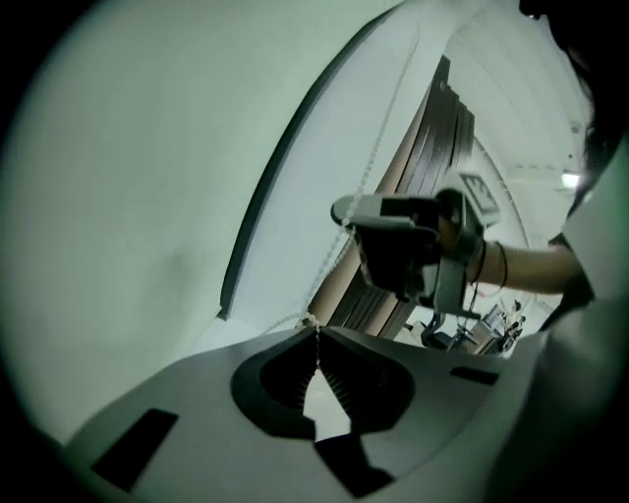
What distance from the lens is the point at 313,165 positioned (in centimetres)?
36.7

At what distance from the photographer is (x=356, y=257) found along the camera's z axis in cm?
53.1

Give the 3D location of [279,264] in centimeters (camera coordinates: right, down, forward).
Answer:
(-11.8, 4.1, 48.0)

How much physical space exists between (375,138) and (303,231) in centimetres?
34.9

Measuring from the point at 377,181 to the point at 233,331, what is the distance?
75.9 centimetres

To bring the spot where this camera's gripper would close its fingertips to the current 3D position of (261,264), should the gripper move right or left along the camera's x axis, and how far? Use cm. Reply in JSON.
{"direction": "left", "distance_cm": 18.4}

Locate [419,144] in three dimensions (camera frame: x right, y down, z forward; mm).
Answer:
(378, -392, 401)

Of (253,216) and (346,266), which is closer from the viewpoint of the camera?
(253,216)

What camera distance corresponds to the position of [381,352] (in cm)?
6.2

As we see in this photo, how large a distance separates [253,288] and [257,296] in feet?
0.125

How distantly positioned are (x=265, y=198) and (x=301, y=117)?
23.9cm

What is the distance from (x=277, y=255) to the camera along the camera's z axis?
1.533 feet

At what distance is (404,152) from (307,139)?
33.6cm

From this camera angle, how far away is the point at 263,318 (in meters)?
0.563

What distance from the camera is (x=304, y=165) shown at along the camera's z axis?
1.197 feet

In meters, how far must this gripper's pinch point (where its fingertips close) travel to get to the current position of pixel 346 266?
0.450

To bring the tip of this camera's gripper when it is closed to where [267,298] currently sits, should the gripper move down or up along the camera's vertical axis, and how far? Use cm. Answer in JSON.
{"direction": "down", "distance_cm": 11.8}

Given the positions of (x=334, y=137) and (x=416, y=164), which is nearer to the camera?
(x=334, y=137)

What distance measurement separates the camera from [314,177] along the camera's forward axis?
1.249 feet

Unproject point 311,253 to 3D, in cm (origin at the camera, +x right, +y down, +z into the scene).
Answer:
(-1.4, 0.5, 47.5)

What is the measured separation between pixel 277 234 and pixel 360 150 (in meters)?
0.341

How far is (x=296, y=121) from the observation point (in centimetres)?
30.6

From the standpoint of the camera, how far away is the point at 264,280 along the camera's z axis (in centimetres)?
49.6

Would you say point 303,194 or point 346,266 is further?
point 346,266

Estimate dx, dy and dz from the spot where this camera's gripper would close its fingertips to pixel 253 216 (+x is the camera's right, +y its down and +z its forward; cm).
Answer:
(-18.7, -15.7, 29.1)
